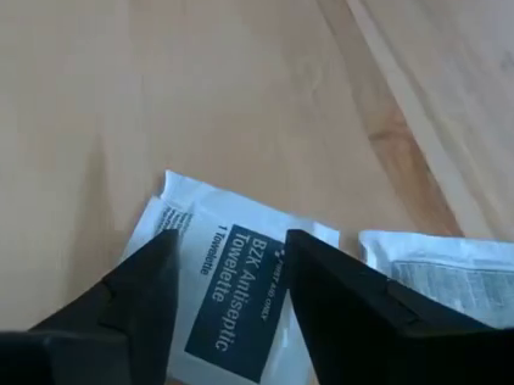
How far above or below the gripper's pointing line is the square white packet at (x=499, y=280) in the wrist camera image?
=> Relative to where the jaws point in the wrist view, the square white packet at (x=499, y=280) is 5 mm down.
Which way should I jog the tool to line it up with the square white packet at (x=499, y=280), left or right?
=> Measured against the claw, the square white packet at (x=499, y=280) lies right.
